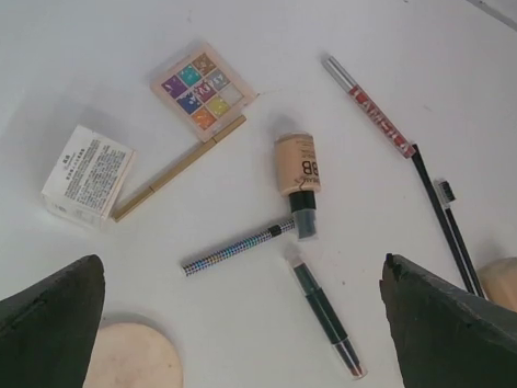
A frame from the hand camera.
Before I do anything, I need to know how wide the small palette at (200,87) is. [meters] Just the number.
0.073
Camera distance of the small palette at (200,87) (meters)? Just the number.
0.438
